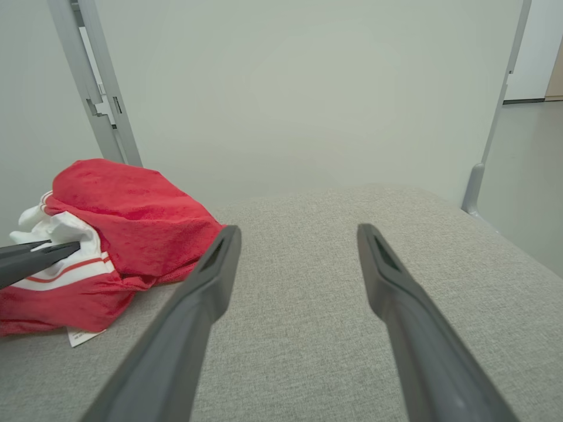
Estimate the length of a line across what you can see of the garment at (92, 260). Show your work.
Real size ≈ 17.5 cm
Opposite edges: (39, 332), (159, 172)
Apparent size = √((159 - 39)² + (332 - 172)²) = 200 px
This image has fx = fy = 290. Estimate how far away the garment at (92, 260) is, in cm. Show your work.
Depth = focal length · real size / apparent size = 290 · 17.5 / 200 = 25.4 cm
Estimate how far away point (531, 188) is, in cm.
148.0
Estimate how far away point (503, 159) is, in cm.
174.7
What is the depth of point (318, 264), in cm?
30.8
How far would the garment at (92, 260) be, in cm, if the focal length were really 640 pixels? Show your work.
Depth = focal length · real size / apparent size = 640 · 17.5 / 200 = 56.0 cm
